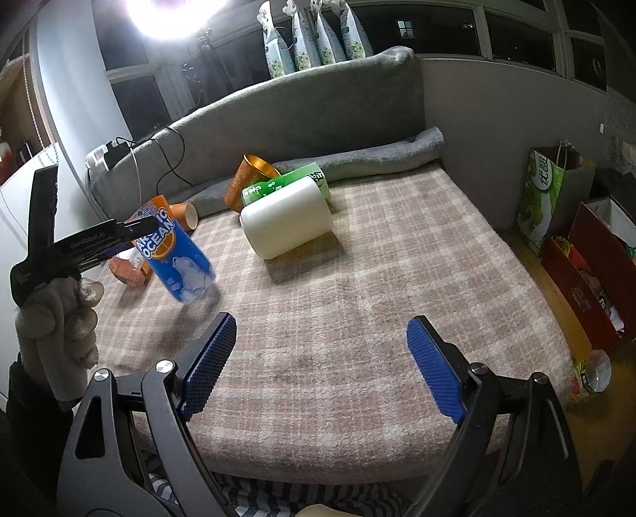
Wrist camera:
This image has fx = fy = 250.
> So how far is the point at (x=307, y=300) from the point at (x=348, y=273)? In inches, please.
roughly 2.0 inches
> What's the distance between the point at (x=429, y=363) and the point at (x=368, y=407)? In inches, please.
Straight line: 3.7 inches.
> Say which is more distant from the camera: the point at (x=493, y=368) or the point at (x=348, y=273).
The point at (x=348, y=273) is more distant.
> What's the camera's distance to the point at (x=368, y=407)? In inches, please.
I'd estimate 5.9 inches.
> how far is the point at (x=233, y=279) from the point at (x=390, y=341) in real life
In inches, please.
The distance is about 8.0 inches.
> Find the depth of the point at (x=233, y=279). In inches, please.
That's 11.6 inches.
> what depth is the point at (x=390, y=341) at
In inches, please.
I'd say 7.2 inches.
